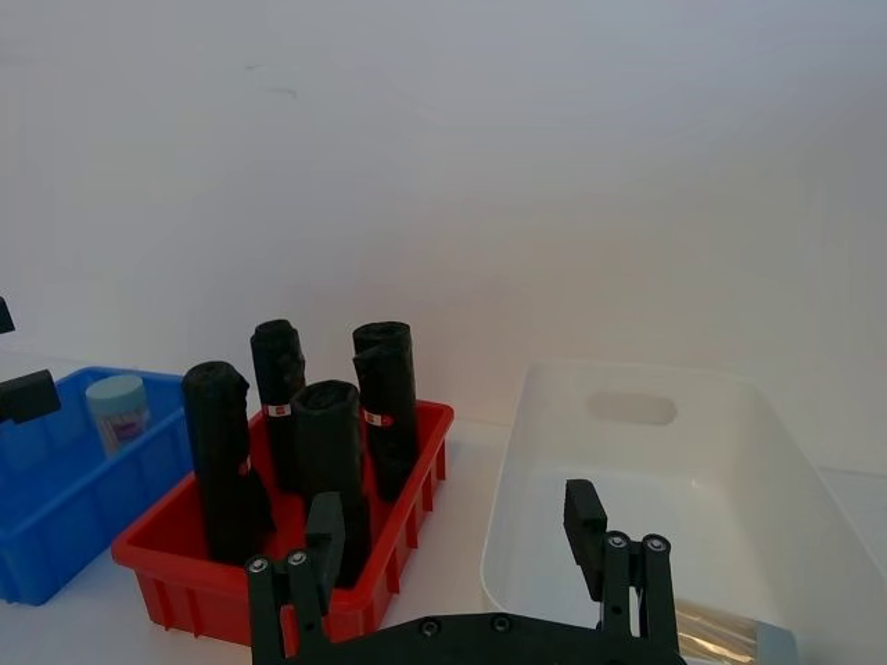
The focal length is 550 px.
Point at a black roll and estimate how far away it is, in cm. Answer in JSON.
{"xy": [236, 506], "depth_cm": 39.5}
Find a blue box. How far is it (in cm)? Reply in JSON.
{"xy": [69, 498], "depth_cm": 39.9}
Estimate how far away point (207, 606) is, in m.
0.350
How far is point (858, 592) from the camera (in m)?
0.285
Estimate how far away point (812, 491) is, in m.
0.338
